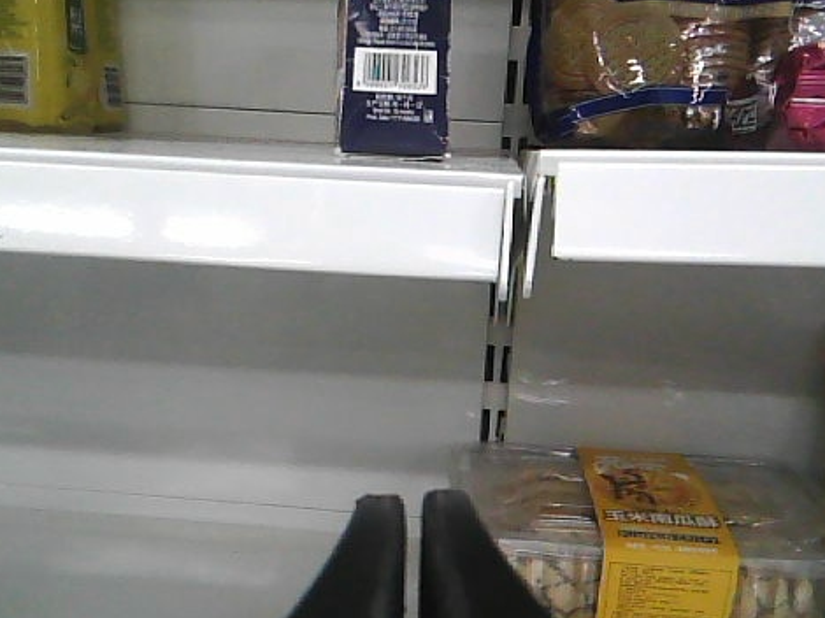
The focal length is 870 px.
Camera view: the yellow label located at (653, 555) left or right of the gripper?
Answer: The answer is right.
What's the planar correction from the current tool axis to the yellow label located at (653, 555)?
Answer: You'd move 13.6 cm to the right and 20.6 cm down.
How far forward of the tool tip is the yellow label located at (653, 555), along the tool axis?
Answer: It's 29.5 cm.
